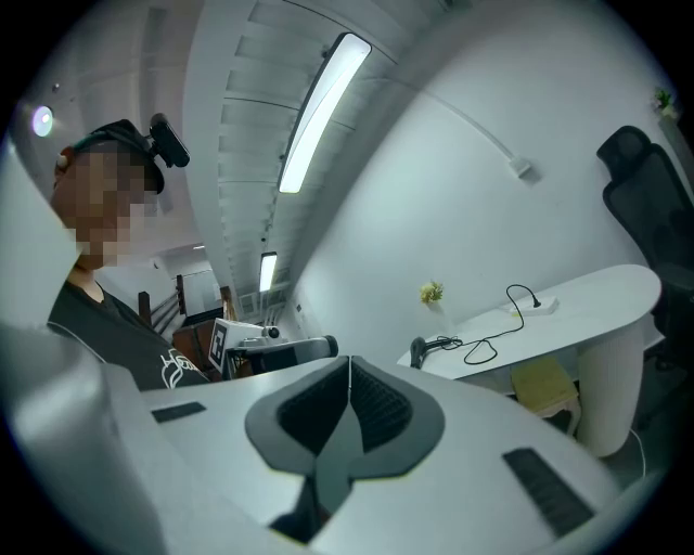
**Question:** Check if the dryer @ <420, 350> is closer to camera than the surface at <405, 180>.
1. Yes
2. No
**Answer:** 1.

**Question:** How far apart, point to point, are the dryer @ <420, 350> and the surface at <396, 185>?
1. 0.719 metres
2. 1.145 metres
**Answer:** 2.

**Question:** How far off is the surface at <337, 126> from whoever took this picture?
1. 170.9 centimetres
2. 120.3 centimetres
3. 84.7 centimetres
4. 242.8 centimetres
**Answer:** 2.

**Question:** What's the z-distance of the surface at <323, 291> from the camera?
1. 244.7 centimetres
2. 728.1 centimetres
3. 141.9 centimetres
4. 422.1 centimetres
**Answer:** 1.

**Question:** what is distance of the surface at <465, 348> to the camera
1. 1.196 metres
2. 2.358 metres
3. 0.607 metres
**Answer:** 3.

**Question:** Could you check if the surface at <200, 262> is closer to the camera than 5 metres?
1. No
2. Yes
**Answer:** 2.

